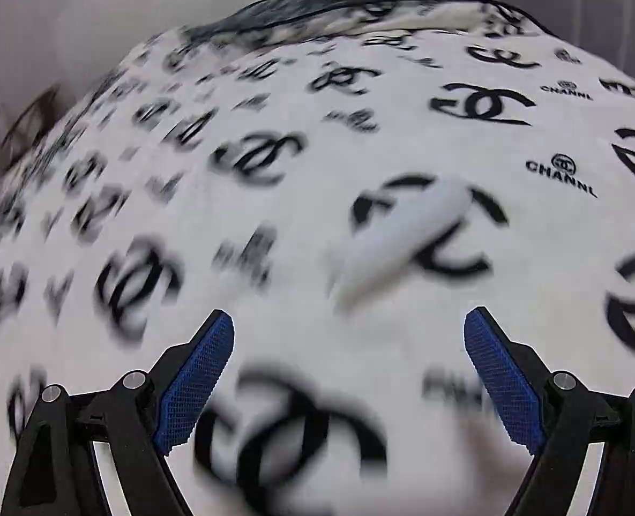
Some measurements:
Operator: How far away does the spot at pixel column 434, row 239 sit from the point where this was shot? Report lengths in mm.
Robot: 216 millimeters
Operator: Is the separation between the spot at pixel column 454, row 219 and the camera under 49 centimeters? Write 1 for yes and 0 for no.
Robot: 1
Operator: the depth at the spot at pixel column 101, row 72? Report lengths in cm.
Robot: 133.5 centimeters
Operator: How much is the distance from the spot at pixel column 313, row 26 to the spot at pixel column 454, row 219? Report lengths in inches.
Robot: 23.4 inches
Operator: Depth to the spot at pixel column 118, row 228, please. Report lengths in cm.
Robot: 32.9 centimeters
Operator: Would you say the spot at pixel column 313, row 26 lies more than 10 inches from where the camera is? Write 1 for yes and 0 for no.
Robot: 1
